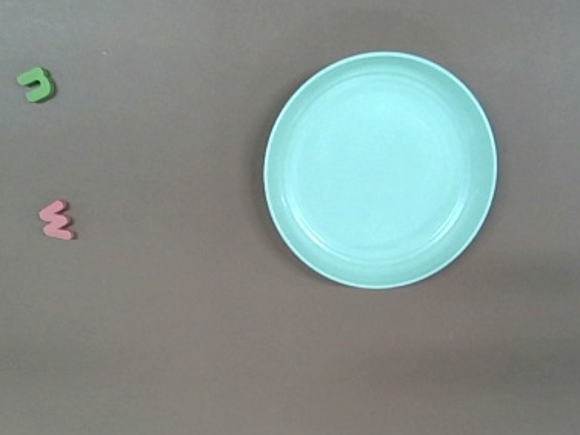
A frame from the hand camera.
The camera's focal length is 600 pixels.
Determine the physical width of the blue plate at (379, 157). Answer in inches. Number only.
7.8

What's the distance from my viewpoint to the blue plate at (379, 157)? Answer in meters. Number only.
0.523

